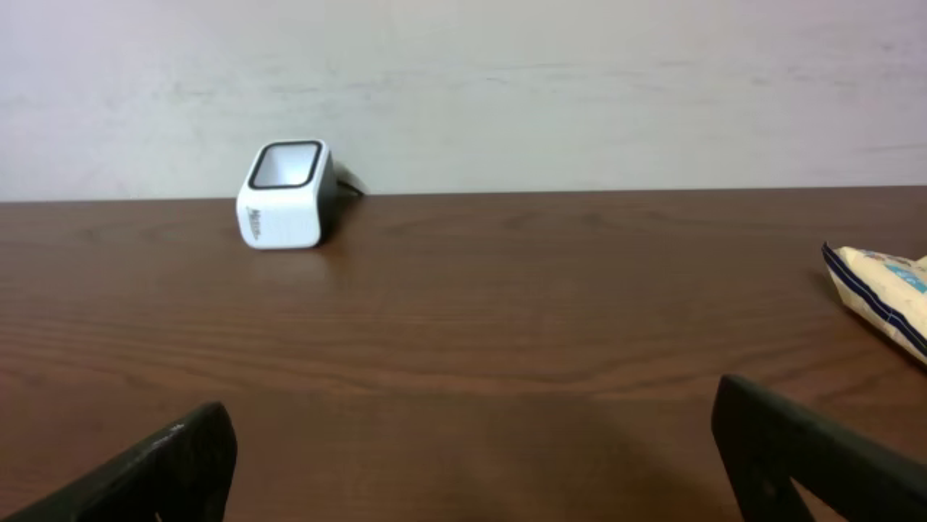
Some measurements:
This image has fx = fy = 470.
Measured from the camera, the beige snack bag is 0.32 m away.
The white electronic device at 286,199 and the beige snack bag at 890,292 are 0.50 m apart.
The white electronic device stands 0.08 m high.
